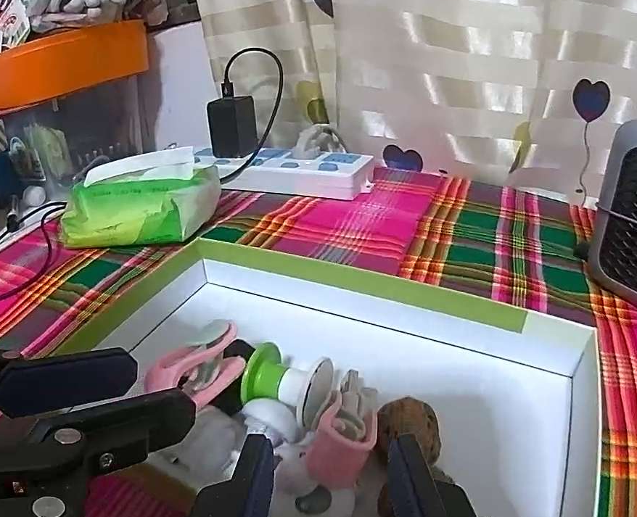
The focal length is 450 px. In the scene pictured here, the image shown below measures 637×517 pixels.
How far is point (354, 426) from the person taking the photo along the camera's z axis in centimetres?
14.9

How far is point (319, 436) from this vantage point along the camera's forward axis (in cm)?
14.4

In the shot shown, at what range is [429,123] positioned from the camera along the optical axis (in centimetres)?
46.0

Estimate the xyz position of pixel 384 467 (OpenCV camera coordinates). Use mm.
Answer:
(26, 82, 161)

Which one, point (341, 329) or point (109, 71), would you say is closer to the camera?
point (341, 329)

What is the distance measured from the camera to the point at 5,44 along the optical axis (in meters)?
0.404

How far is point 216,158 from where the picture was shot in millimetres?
485

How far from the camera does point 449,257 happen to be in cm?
32.4

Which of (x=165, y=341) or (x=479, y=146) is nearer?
(x=165, y=341)

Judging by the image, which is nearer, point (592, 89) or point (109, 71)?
point (592, 89)

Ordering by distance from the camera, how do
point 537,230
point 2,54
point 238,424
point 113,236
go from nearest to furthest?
point 238,424 < point 113,236 < point 537,230 < point 2,54

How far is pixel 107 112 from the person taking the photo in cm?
54.0

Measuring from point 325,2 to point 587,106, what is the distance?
0.962 feet

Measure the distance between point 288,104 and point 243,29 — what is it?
0.362ft

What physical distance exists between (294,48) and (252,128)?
104 mm

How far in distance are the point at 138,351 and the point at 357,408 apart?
141 millimetres

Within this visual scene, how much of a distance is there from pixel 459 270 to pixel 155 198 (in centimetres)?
24.7

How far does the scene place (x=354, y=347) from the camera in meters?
0.235

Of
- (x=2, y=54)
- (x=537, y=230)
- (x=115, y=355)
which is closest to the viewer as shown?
(x=115, y=355)

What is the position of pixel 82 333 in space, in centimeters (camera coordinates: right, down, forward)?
(-12.1, 3.4, 20.3)

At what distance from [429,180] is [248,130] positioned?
0.670 feet

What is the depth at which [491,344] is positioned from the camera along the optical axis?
0.719 feet

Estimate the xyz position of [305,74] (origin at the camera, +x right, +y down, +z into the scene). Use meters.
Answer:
(-0.015, -0.212, 0.480)
